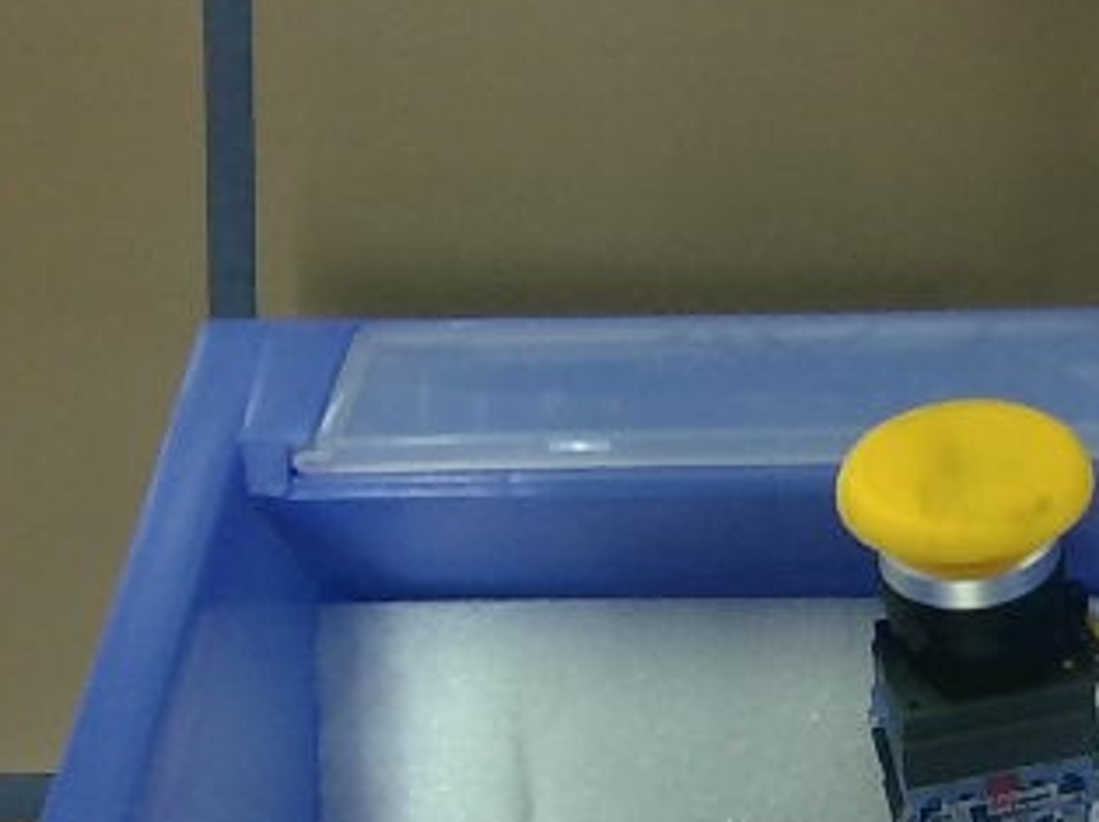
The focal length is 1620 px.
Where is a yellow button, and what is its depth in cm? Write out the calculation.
Pixel: (957, 487)
Edges: (838, 489), (1090, 489)
Span in the image = 1090 - 838 = 252 px
True span ≈ 3.7 cm
Depth = focal length * true span / span in the image = 1620 * 3.7 / 252 = 23.8 cm
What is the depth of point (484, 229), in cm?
33.2
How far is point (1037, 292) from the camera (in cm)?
33.2
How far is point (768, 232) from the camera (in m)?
0.332
